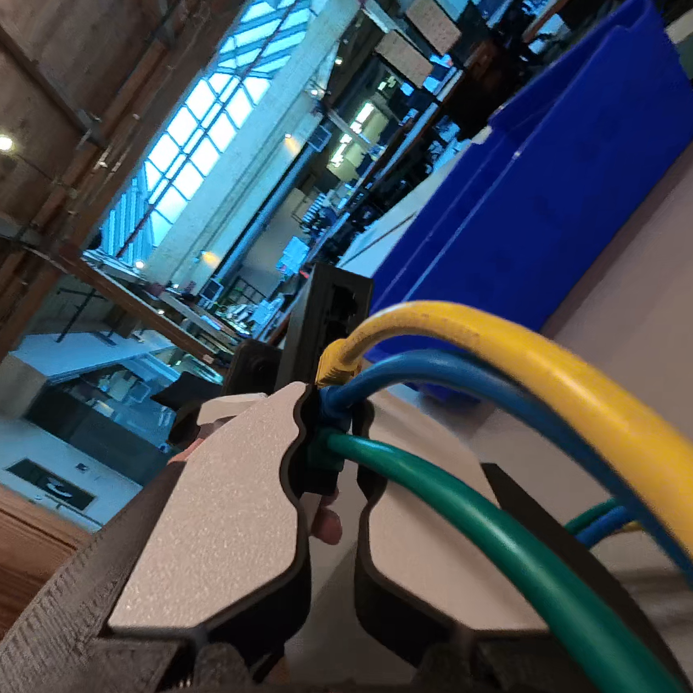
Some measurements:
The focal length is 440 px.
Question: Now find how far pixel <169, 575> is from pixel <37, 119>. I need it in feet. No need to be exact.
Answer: 18 feet

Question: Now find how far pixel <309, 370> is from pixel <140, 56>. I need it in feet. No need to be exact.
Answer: 20 feet

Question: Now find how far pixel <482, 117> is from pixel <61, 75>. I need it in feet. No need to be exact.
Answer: 12 feet

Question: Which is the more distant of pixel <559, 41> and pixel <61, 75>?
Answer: pixel <559, 41>

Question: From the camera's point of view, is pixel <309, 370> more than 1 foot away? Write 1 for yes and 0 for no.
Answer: 0

